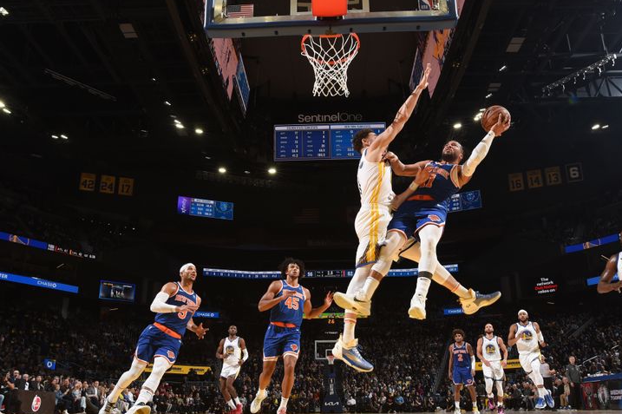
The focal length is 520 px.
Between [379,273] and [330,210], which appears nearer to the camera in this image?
[379,273]

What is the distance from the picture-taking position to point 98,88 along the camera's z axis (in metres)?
18.7

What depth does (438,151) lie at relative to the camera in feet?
87.9

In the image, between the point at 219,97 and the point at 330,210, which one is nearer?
the point at 219,97

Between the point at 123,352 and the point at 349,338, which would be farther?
the point at 123,352

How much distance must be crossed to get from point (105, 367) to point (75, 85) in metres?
13.6

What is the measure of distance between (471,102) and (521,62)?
2.60 meters

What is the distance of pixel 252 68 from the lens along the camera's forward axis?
20014 millimetres

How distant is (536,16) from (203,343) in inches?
953

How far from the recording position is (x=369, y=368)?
17.6 feet

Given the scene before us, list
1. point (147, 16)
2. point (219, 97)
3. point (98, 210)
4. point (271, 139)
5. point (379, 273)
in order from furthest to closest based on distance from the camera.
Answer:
point (98, 210), point (271, 139), point (219, 97), point (147, 16), point (379, 273)

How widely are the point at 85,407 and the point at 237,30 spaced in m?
15.8

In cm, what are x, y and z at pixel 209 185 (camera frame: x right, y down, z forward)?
(-582, -124, 3001)

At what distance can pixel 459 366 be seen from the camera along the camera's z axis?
12475mm

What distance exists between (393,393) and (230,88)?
51.9 feet

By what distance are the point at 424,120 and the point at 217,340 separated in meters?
19.1

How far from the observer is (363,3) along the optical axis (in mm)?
7243

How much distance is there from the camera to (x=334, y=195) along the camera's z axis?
31.0 meters

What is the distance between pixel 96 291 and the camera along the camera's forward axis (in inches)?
1101

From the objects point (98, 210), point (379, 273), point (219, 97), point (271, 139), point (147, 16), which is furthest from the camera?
point (98, 210)

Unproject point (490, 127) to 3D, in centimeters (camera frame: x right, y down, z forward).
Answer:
(202, -90, 584)

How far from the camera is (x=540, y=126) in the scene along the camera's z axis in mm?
22717

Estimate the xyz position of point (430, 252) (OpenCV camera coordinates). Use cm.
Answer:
(126, 48, 547)
